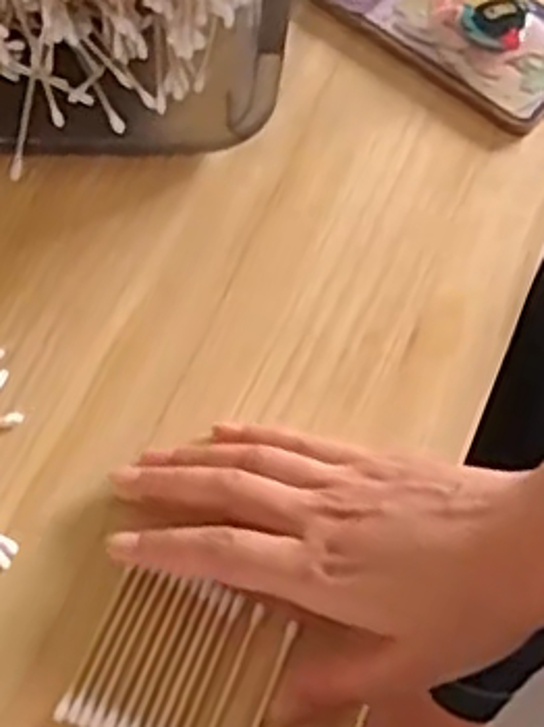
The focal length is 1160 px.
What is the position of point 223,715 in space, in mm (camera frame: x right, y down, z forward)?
(-19, 132, 464)

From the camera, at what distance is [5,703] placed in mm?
463

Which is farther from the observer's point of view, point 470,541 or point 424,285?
point 424,285

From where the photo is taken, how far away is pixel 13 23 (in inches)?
21.88

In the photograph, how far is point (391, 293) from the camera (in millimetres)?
543

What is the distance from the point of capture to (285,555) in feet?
1.487

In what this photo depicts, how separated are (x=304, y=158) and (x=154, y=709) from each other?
25.7cm

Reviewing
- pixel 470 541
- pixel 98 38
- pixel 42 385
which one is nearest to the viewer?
pixel 470 541

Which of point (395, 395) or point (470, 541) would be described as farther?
point (395, 395)

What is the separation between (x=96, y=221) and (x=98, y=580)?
169mm

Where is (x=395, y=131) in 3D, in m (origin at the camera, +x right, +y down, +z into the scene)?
(0.063, -0.118, 0.582)

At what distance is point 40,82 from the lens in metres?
0.560

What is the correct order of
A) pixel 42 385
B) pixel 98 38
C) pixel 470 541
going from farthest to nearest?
1. pixel 98 38
2. pixel 42 385
3. pixel 470 541

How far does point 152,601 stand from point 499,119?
29.2cm

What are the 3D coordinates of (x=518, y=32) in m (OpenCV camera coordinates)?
(0.128, -0.172, 0.587)

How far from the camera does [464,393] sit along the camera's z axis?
53.1cm

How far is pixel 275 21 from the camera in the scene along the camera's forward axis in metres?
0.497

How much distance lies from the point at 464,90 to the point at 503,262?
97mm

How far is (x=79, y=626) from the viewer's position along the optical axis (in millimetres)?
477

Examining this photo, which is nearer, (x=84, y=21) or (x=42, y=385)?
(x=42, y=385)

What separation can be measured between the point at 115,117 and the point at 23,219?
2.65 inches

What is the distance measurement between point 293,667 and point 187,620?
1.81 inches

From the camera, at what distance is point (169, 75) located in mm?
564
